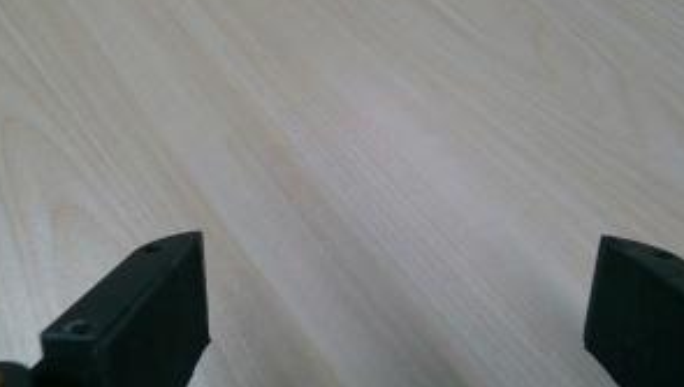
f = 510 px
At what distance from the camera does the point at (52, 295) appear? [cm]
13.2 centimetres
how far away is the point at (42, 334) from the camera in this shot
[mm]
61 millimetres
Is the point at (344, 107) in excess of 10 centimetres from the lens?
yep
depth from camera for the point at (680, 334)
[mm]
72 millimetres
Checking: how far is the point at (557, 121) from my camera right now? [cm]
17.2 centimetres
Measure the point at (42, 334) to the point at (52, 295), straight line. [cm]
8.2 centimetres
